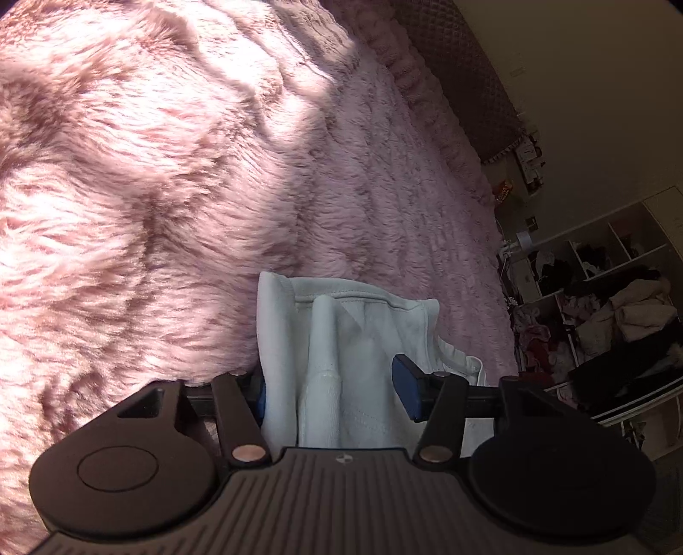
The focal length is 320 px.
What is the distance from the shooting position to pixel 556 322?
7.201ft

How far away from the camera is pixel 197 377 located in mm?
102

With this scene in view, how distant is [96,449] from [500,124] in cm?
212.4

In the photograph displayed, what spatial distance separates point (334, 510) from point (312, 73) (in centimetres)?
40.1

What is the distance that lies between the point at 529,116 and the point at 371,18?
142.0 centimetres

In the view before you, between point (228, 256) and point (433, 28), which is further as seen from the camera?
point (433, 28)

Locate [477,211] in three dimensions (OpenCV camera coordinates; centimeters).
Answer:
(59.1, -32.8, 130.9)

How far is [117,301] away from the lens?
8.5 cm

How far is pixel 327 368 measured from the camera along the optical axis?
0.12 metres

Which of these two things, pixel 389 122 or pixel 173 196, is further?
pixel 389 122

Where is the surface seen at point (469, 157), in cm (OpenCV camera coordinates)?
(62.9, -64.3, 143.3)

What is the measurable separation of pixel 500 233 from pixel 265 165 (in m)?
1.50

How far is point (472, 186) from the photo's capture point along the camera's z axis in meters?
1.38

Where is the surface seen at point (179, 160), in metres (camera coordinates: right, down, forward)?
(-0.075, -0.056, 0.122)

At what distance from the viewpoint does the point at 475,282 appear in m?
0.65

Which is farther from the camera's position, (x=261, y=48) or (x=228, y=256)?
(x=261, y=48)

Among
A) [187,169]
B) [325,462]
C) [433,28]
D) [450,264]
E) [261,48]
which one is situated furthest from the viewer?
[433,28]

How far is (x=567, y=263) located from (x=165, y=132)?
3.25 metres

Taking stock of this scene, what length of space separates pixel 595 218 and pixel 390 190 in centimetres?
298.1

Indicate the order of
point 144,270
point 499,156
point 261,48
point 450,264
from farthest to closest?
point 499,156 > point 450,264 > point 261,48 > point 144,270

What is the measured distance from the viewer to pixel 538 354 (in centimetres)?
207.6

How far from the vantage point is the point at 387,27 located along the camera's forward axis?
103.5 cm

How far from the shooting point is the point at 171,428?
63 millimetres
